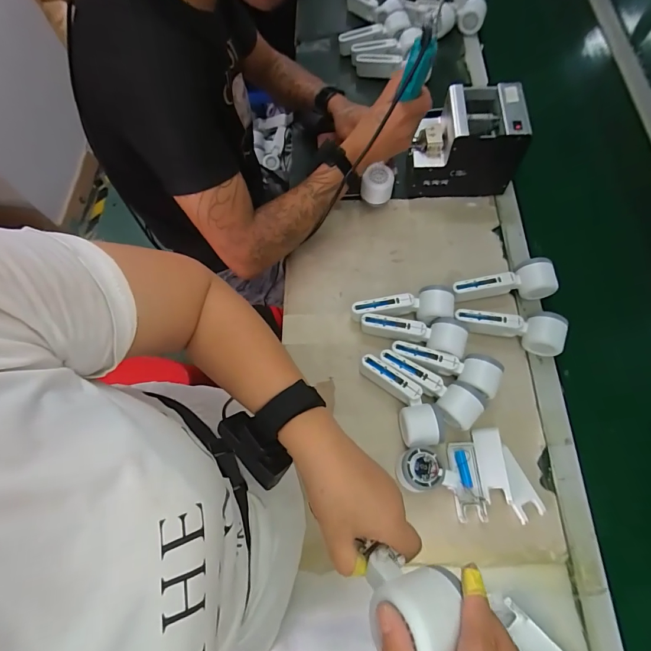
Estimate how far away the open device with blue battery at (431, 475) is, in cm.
53.5
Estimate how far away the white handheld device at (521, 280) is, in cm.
65.1
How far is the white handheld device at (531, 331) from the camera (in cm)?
61.6
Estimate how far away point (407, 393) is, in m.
0.565
